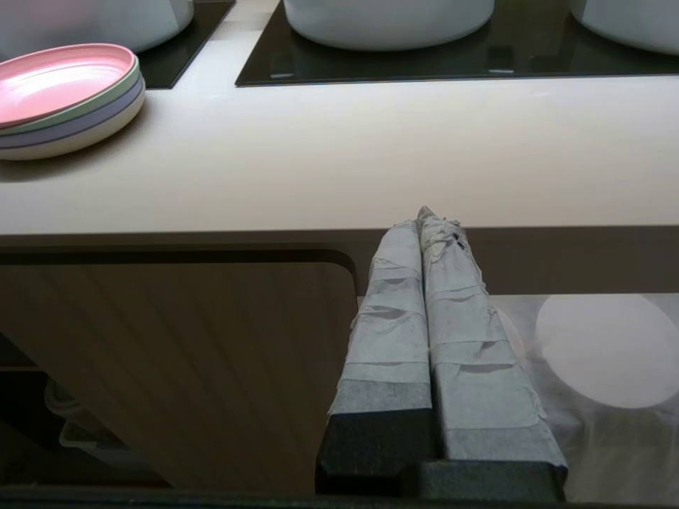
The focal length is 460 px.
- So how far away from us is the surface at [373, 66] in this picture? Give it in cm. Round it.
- 58 cm.
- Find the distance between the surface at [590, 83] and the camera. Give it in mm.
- 500 mm.
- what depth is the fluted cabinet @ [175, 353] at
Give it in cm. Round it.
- 53 cm.
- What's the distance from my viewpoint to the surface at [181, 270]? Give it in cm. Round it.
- 42 cm.
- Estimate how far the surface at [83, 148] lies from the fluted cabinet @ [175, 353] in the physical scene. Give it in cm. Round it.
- 24 cm.
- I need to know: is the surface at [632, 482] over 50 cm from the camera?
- Yep.
